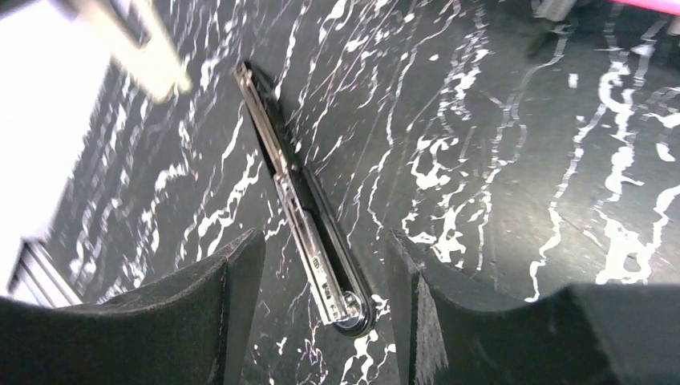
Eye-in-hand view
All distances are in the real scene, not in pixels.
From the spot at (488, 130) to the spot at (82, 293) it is 56.9 centimetres.
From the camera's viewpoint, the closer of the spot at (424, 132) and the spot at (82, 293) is the spot at (424, 132).
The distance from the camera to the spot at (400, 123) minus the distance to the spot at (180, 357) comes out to 22.2 centimetres.
